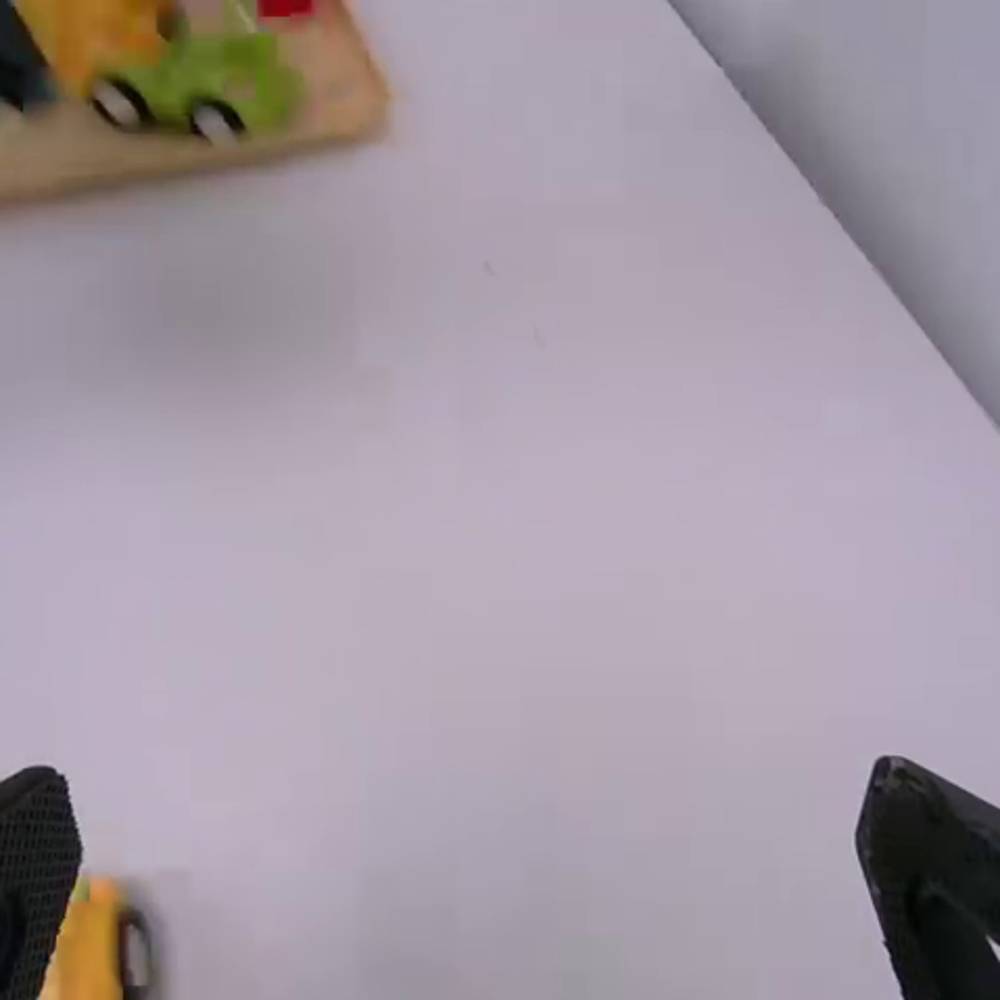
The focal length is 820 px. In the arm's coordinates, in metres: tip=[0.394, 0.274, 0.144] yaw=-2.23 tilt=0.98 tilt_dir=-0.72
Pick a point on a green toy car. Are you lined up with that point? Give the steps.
Green toy car: pixel (207, 84)
Where the gripper would land if lowered vertically: (418, 915)
Error right in the image ≈ -0.105 m
Error up in the image ≈ 0.341 m
Image right, in the arm's axes = (cos(yaw), sin(yaw)) = (cos(-2.23), sin(-2.23)) = (-0.612, -0.790)
Image up, in the arm's axes = (-sin(yaw), cos(yaw)) = (0.790, -0.612)
Move = error right × image right + error up × image up = -0.105 × (-0.612, -0.790) + 0.341 × (0.790, -0.612) = (0.334, -0.126) m
Goal = tip + move = (0.394, 0.274) + (0.334, -0.126) = (0.728, 0.148) m
Length of the move = √(0.334² + (-0.126)²) = 0.357 m
Lined up (within 0.02 m)? 0.357 ≥ 0.02, so no
